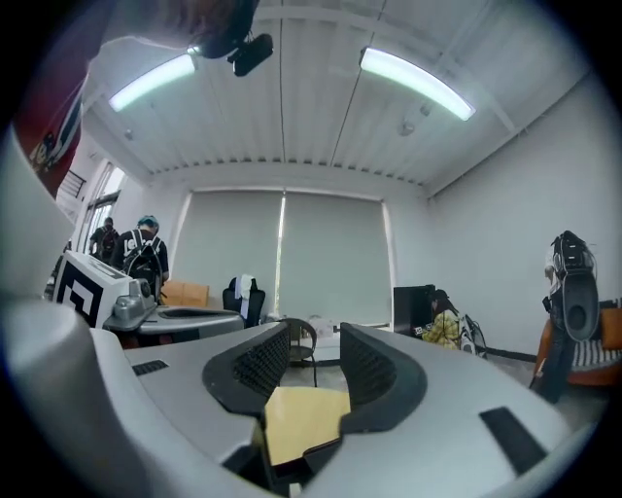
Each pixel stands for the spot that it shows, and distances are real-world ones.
How far is point (218, 160) to point (183, 169)? A rough figure will do. 0.8 meters
i need the depth for point (183, 169)
A rough figure will do. 2.1 meters
Would you say point (406, 231) sits under 1.5 meters away from the camera? Reply YES or NO. NO
Estimate the distance between the camera and point (408, 177). A rough figure will do. 2.4 meters
